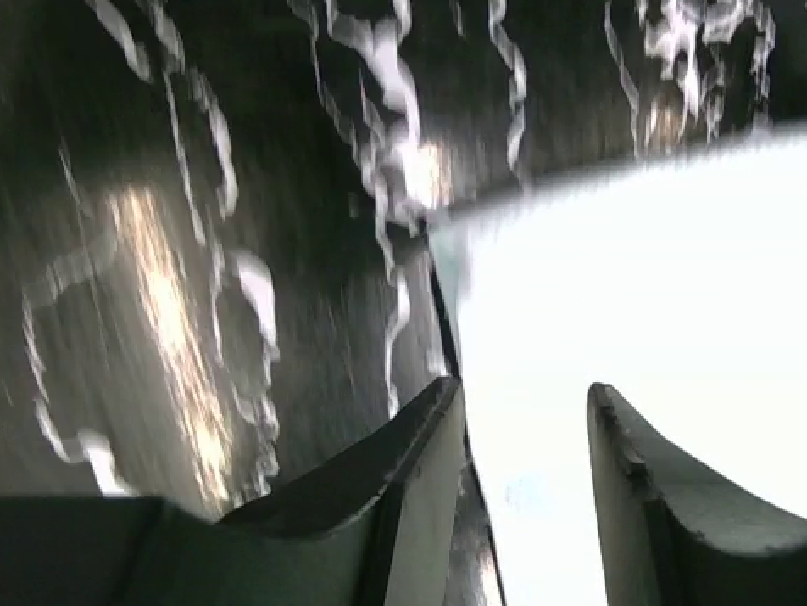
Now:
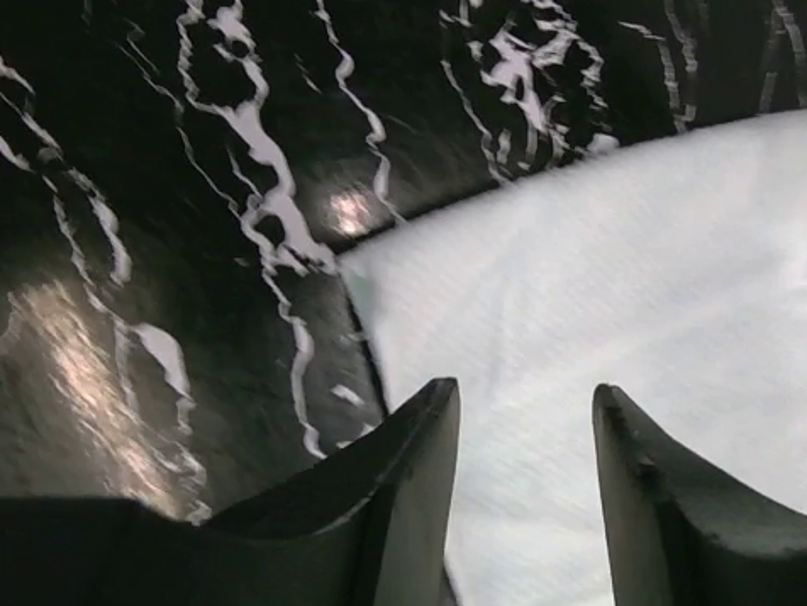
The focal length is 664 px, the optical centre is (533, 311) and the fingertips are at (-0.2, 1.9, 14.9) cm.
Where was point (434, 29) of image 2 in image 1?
out of view
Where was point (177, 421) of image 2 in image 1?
[261, 371]
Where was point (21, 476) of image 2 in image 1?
[100, 402]
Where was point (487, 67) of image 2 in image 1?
[650, 35]
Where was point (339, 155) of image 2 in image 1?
[475, 110]
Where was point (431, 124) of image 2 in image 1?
[578, 90]
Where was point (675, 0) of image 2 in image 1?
out of view
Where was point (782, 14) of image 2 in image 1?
out of view
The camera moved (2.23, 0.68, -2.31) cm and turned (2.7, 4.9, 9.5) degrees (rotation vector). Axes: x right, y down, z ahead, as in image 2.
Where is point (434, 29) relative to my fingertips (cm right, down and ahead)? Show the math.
Match in image 1: out of view, so can't triangulate
Depth by eye ≈ 23.5 cm
Right of the camera = (x - centre x) * depth / focal length = (434 - 533) * 23.5 / 664 = -3.5 cm
Down from the camera = (y - centre y) * depth / focal length = (29 - 311) * 23.5 / 664 = -10.0 cm
From the fingertips = (right, down, depth) - fingertips = (-3.5, -10.0, 23.5) - (-0.2, 1.9, 14.9) = (-3.3, -11.9, 8.6) cm
Between the fingers? no
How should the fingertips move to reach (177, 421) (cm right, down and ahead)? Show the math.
Match in image 1: (261, 371)
Lens distortion: small
With the camera's turn undone = (261, 371) rotated by (-2.7, -4.9, -9.5) degrees = (207, 457)
Shift in y = 457 - 421 = 36 px
Pixels from centre = 457 - 311 = 146 px
Depth = (focal length * move down - pixels from centre * move ahead) / shift = (664 * 0.68 - 146 * (-2.31)) / 36 = (451.52 - (-337.26)) / 36 = 788.78 / 36 = 21.9 cm
Right of the camera ≈ -11.9 cm
Down from the camera ≈ 3.7 cm
From the fingertips = (right, down, depth) - fingertips = (-11.9, 3.7, 21.9) - (-0.2, 1.9, 14.9) = (-11.7, 1.8, 7.0) cm
Between the fingers? no
